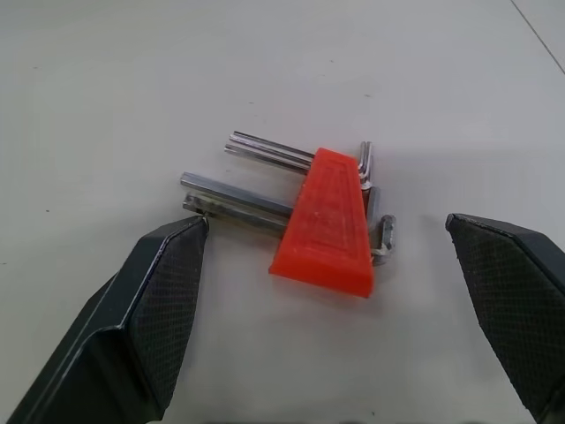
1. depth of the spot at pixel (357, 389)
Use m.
Close to 0.087 m.
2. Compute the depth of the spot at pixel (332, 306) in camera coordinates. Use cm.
I'd estimate 9.9 cm.
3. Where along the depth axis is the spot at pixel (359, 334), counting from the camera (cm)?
The camera is 9.5 cm from the spot at pixel (359, 334).
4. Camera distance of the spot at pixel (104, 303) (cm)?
About 6.1 cm.
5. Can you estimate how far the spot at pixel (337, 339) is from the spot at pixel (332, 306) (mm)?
Looks like 9 mm.
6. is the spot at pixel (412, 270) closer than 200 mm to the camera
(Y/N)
Y
